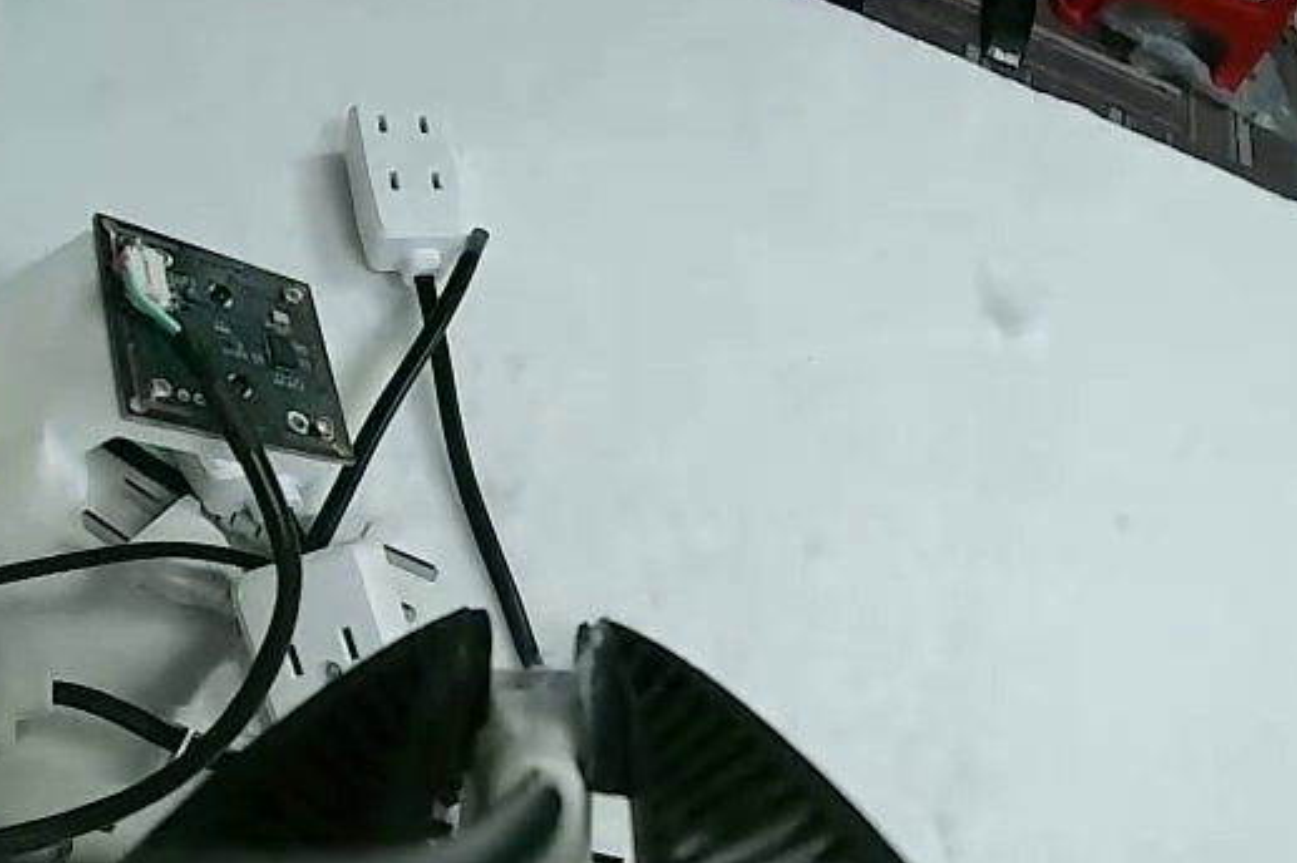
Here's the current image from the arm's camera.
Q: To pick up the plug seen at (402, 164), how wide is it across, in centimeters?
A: 3.2cm
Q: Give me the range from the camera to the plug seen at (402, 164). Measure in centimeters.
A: 32.2cm
